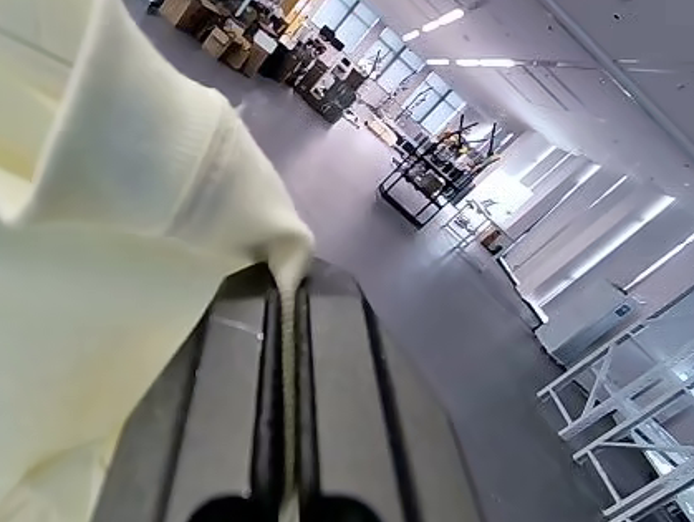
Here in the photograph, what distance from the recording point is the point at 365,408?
6.3 centimetres

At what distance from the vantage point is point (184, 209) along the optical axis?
7.7 cm

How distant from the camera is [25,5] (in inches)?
2.87

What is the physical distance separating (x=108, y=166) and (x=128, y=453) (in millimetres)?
39

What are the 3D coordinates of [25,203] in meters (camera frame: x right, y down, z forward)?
(-0.047, -0.008, 0.069)

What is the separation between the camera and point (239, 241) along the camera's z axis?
85mm

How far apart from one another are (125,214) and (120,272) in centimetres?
2.9

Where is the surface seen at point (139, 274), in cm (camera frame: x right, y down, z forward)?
(-4.2, 0.3, 9.9)

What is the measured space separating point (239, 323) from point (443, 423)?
0.03 meters

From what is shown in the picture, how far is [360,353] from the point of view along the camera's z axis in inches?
2.71

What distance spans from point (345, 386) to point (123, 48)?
55 mm

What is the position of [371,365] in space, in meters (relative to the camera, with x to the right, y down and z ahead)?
(0.003, 0.014, 0.068)

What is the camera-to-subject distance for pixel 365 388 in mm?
65

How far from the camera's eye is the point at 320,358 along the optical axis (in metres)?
0.07

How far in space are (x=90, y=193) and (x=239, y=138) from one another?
25 millimetres

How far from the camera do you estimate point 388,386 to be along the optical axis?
6.6 cm

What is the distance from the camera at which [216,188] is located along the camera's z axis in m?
0.08

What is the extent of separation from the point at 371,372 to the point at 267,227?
32mm
